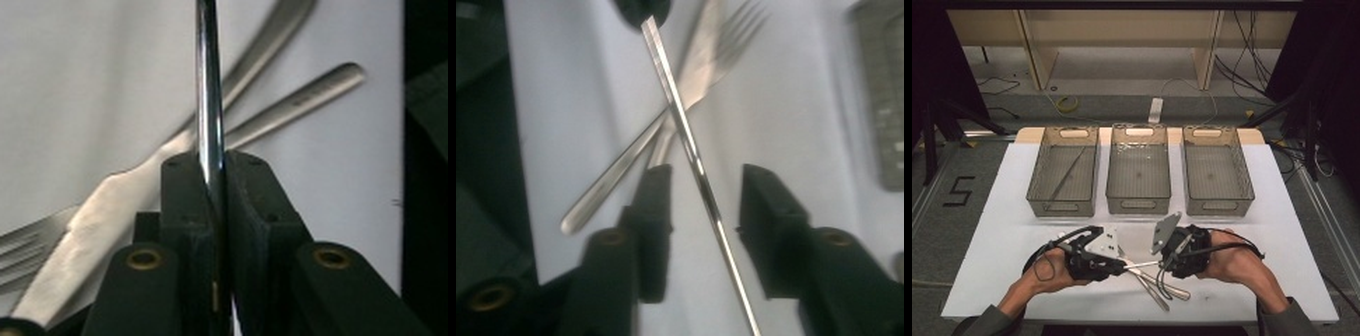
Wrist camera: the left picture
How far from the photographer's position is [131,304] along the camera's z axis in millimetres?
61

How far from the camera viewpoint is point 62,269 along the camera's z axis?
165 mm

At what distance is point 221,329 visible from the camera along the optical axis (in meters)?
0.086

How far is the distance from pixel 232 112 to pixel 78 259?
0.090 meters

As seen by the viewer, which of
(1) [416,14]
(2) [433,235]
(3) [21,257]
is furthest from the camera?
(1) [416,14]

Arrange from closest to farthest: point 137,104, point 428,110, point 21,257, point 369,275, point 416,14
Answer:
point 369,275 < point 21,257 < point 137,104 < point 428,110 < point 416,14

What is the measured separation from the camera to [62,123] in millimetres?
191

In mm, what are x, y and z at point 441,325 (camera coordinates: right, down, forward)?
(100, 73, 218)

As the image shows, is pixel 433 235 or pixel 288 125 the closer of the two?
pixel 288 125

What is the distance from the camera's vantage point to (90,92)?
197 mm

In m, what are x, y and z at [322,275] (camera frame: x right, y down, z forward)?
(0.015, 0.016, 0.069)

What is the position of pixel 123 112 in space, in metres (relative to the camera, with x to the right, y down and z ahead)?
(-0.045, -0.025, 0.194)

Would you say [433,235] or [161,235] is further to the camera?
[433,235]

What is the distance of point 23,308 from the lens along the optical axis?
159 millimetres

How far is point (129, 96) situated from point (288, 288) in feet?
0.461

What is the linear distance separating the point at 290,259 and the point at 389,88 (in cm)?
15.2

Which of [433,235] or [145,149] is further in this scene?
[433,235]

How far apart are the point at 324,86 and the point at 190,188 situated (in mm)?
128

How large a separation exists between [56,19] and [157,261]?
7.05 inches

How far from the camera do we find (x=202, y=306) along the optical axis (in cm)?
8.0

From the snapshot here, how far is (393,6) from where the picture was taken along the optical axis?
0.730 feet

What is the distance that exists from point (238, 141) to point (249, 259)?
0.368 feet

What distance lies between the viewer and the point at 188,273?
0.257 feet
